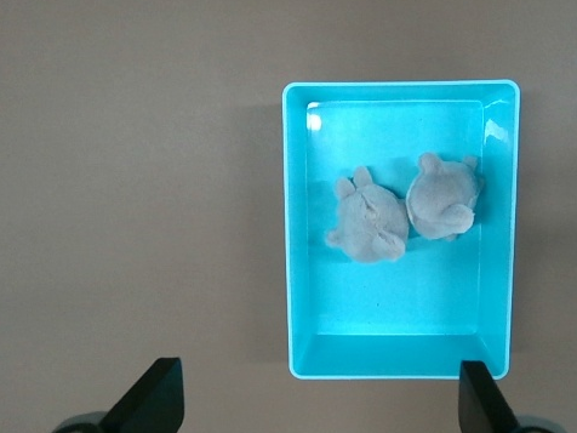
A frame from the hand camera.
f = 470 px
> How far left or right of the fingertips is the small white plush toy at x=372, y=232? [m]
0.034 meters to the right
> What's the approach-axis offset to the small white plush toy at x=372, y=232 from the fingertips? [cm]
36.3 centimeters
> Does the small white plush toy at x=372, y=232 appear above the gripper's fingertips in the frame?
yes
